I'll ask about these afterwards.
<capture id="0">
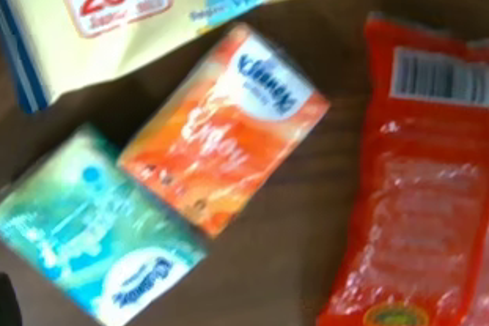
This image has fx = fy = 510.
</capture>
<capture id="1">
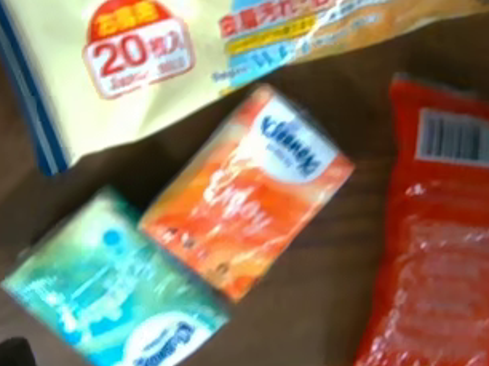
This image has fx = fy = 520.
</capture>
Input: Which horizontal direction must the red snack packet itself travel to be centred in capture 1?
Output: left
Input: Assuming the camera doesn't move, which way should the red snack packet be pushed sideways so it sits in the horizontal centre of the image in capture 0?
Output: left
